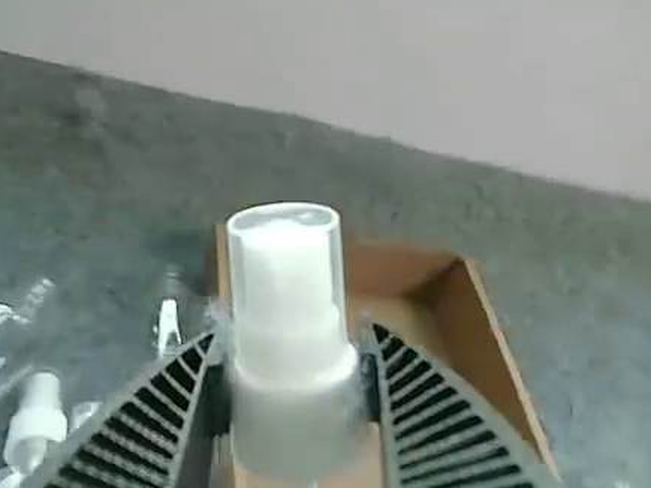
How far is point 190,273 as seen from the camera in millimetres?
375

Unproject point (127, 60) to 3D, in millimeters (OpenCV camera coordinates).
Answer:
(-136, -126, 458)

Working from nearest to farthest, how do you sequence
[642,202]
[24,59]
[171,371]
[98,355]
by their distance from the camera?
[171,371]
[98,355]
[24,59]
[642,202]

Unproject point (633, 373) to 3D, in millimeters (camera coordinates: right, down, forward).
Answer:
(196, 83, 446)

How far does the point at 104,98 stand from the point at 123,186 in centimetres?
9.1

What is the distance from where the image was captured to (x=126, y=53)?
0.455 m

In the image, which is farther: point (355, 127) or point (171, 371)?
point (355, 127)

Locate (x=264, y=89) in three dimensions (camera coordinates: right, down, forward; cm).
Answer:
(-4.4, -11.2, 48.8)

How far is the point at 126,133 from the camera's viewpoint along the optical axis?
1.446 feet

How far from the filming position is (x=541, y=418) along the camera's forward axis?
1.278 ft

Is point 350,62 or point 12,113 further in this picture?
point 350,62

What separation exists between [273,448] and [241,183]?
340 millimetres

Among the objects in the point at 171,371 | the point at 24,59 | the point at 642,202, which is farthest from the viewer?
the point at 642,202

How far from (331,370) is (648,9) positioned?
0.471 m

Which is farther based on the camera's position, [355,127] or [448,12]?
[355,127]

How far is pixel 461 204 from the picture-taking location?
52.1cm

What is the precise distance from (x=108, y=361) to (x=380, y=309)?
0.162 meters

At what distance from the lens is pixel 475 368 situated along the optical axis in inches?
14.73

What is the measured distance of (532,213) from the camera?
1.794 feet

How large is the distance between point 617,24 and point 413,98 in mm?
147

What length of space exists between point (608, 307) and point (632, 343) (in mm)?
31

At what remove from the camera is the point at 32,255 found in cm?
34.4

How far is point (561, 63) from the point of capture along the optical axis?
0.507 meters
